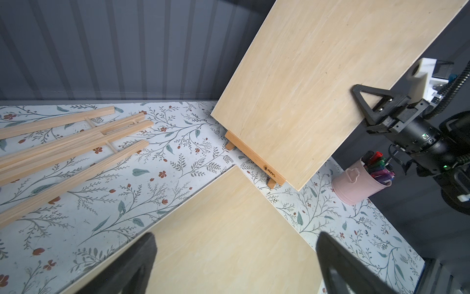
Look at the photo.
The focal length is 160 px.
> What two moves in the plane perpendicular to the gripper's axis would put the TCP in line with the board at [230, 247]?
left by 0.008 metres and down by 0.219 metres
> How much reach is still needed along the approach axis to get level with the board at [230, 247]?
roughly 0.140 metres
